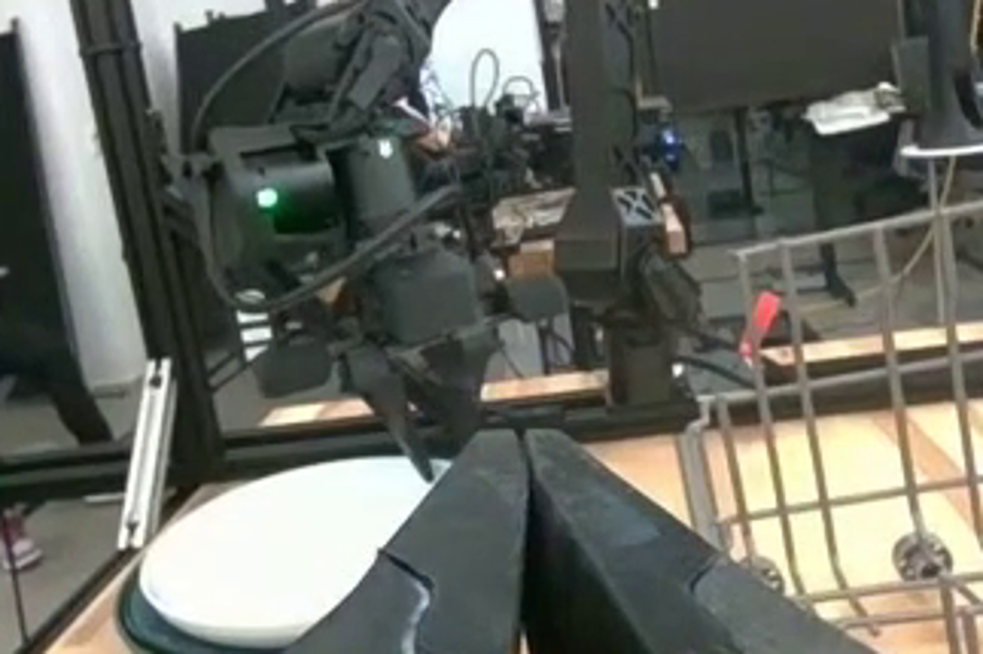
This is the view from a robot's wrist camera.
I can touch the white plate at pixel column 254, row 567 with my fingertips by moving 115 mm left, 250 mm down and 337 mm forward.
